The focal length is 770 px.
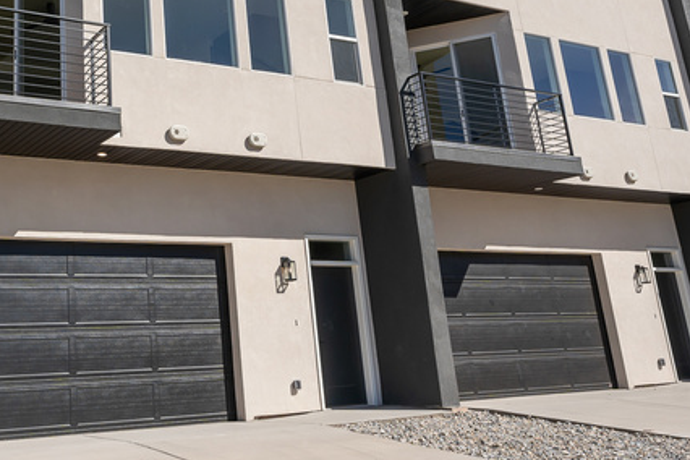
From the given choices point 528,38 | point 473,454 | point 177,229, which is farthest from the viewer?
point 528,38

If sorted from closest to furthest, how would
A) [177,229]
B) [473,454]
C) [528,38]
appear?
[473,454], [177,229], [528,38]

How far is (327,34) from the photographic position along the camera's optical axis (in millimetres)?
12293

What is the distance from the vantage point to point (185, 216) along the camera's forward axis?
11.1m

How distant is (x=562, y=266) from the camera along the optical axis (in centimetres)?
1621

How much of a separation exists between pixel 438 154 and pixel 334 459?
17.9 ft

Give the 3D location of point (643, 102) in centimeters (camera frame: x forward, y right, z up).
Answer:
(1720, 578, 268)

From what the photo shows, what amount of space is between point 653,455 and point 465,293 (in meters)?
5.12

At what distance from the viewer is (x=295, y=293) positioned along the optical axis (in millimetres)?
12092

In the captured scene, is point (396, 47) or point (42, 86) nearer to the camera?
point (42, 86)

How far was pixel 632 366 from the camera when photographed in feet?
54.6

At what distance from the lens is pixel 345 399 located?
41.5 ft

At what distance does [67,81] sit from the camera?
955 centimetres

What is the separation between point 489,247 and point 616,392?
131 inches

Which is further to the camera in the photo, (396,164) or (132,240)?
(396,164)

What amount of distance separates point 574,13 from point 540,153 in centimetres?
376

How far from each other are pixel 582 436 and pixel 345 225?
14.2ft

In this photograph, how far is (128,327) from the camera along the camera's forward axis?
10473 mm

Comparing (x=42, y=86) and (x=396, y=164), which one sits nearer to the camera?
(x=42, y=86)

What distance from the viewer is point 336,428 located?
34.5 ft

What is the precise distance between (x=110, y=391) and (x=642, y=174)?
37.1 ft

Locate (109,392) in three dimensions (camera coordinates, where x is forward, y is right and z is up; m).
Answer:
(10.20, -3.13, -2.17)

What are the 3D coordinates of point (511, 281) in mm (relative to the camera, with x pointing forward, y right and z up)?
(15195, 2775, -807)
